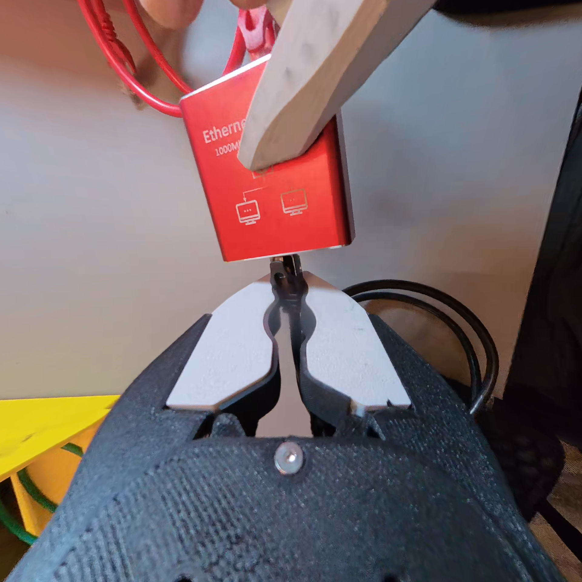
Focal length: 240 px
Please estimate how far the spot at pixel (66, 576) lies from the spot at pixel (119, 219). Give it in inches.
About 8.7in
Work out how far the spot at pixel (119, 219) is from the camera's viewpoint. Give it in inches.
About 7.9in
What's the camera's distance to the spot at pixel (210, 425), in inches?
About 2.4in
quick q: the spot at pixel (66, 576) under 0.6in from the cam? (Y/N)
N
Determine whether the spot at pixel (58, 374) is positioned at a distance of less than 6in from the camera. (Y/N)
N
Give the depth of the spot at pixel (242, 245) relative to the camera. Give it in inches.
About 4.0in
